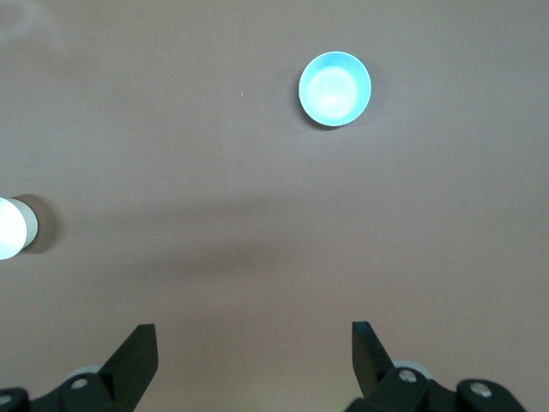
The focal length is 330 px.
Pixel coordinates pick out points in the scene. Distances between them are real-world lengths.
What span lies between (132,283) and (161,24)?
0.488 meters

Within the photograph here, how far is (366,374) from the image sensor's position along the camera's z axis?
123mm

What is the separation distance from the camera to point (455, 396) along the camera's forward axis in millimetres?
99

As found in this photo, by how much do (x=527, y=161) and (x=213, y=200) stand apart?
577mm

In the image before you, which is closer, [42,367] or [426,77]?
[426,77]

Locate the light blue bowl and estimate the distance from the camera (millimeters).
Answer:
[334,87], 586 millimeters

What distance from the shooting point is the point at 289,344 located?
2.182 ft

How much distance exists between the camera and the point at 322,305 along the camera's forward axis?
0.650 meters

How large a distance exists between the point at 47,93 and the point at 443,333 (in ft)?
2.887

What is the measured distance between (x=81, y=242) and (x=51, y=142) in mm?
197

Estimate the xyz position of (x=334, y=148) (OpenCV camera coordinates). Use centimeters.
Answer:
(10.6, -10.6, 60.3)

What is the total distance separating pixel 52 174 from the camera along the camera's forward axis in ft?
2.066

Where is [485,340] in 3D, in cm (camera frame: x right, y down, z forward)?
(41.2, 26.2, 64.7)

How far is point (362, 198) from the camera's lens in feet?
2.016

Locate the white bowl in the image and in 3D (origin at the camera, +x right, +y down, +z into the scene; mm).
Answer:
(9, 227), at (-483, 36, 595)

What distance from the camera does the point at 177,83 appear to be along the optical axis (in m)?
0.595

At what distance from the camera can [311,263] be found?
25.07 inches

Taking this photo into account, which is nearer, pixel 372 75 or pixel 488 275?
pixel 372 75

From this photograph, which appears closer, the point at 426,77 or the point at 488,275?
the point at 426,77
